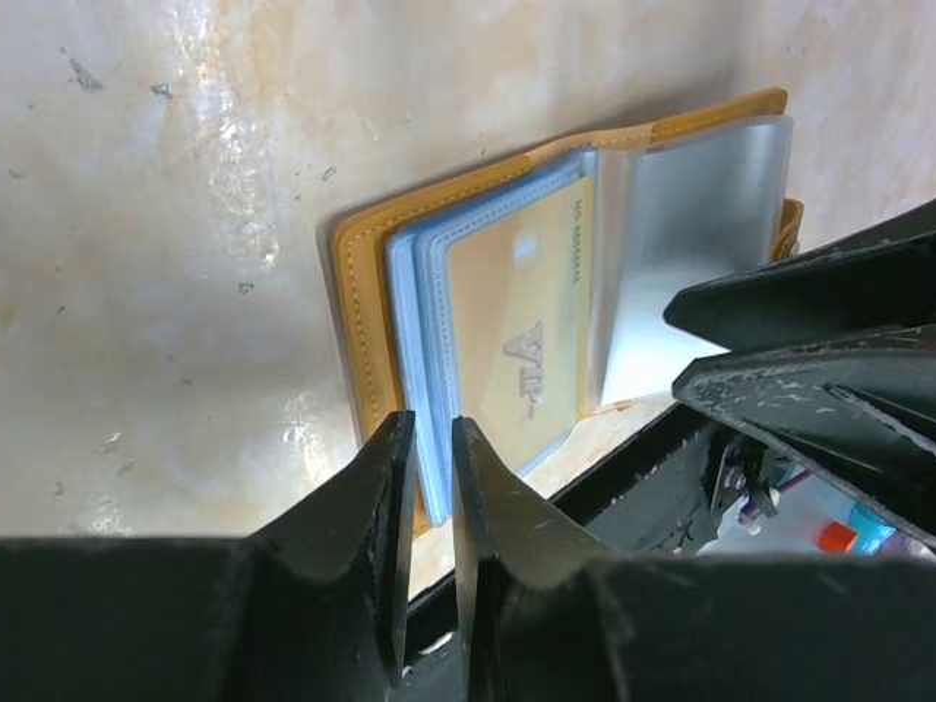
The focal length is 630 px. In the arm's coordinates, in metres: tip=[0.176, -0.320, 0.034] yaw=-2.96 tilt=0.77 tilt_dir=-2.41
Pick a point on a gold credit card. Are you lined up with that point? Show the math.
Gold credit card: at (519, 266)
Where the gripper would land, going straight down: (389, 405)
Offset right in the image ≈ 0.038 m
Offset up in the image ≈ 0.030 m
Image right, in the arm's axes = (cos(yaw), sin(yaw)) = (cos(-2.96), sin(-2.96)) = (-0.984, -0.181)
Image up, in the arm's axes = (-sin(yaw), cos(yaw)) = (0.181, -0.984)
Move = offset right · image right + offset up · image up = 0.038 · (-0.984, -0.181) + 0.030 · (0.181, -0.984) = (-0.032, -0.036) m
New position = tip + move = (0.176, -0.320) + (-0.032, -0.036) = (0.144, -0.356) m
Length of the move = √((-0.032)² + (-0.036)²) = 0.048 m
Lined up (within 0.02 m)? 0.048 ≥ 0.02, so no
